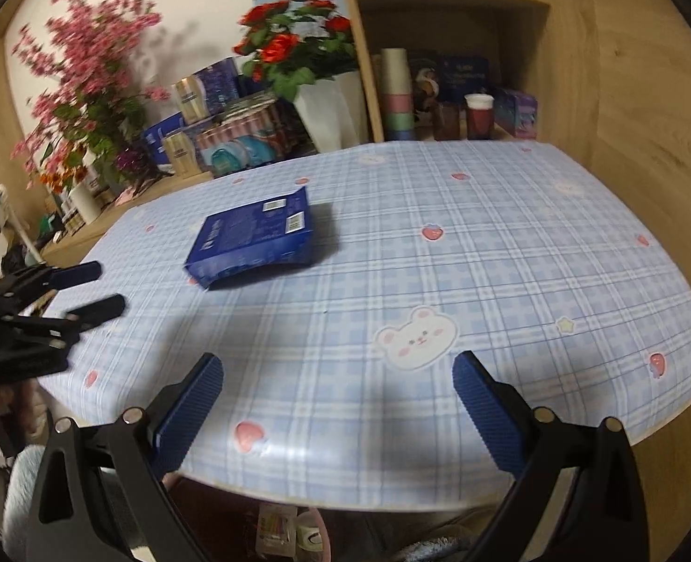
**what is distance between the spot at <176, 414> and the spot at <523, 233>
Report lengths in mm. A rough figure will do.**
Approx. 350 mm.

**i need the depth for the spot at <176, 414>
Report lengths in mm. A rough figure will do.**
Approx. 70 mm.

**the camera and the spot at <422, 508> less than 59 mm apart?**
No.

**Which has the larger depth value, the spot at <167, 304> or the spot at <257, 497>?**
The spot at <167, 304>.

